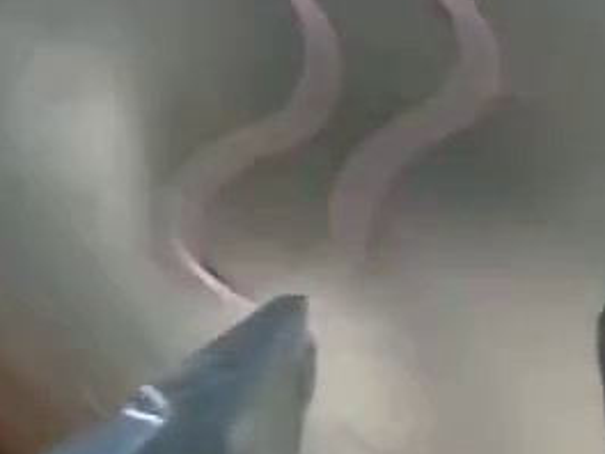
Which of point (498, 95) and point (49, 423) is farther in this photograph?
point (49, 423)

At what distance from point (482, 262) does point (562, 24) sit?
6.8 centimetres

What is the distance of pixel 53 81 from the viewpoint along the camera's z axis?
20.3 cm

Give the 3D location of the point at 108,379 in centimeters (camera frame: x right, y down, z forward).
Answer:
(-5.3, 4.2, 21.6)

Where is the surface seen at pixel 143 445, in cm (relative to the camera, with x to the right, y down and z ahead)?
(-1.3, 1.9, 6.6)

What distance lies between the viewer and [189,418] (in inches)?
2.77

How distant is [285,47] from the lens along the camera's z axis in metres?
0.197

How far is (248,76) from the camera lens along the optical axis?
7.84 inches

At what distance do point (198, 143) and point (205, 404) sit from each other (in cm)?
13.7

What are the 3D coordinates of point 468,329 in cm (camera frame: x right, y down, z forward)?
(4.7, 2.9, 20.7)

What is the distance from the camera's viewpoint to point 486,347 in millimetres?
207

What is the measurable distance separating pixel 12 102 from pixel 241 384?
0.153m

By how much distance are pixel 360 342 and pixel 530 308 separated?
0.160 ft

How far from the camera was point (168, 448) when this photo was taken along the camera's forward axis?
65 mm

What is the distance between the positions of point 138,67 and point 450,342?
0.370 feet

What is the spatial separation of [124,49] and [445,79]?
85mm

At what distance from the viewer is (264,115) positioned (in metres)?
0.201

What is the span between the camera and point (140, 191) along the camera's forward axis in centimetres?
20.6

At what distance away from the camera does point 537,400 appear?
8.22 inches
